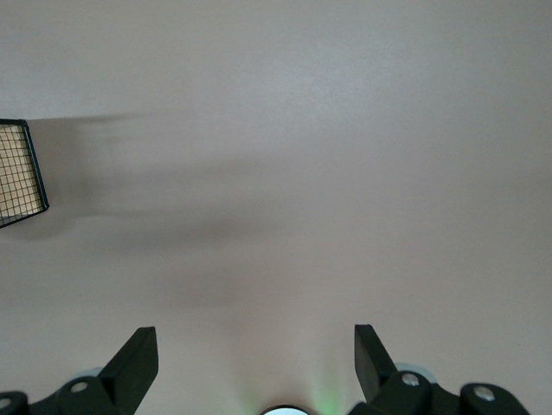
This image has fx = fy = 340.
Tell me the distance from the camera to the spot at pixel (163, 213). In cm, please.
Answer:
around 61.0 cm
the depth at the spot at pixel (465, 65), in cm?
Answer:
around 55.0 cm
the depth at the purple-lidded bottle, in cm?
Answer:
not in frame
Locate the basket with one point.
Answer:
(18, 172)
